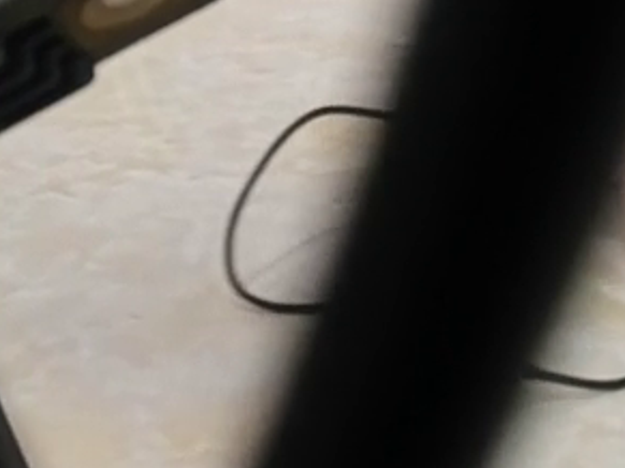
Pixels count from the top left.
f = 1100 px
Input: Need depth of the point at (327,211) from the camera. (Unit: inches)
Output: roughly 18.7 inches
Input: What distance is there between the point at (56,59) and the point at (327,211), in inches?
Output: roughly 12.8 inches
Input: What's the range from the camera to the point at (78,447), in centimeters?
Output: roughly 38.7 centimeters
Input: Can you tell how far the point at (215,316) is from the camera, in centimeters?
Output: roughly 43.2 centimeters
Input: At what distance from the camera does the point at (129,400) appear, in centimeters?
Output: roughly 40.2 centimeters
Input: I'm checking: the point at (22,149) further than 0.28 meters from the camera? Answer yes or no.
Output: yes
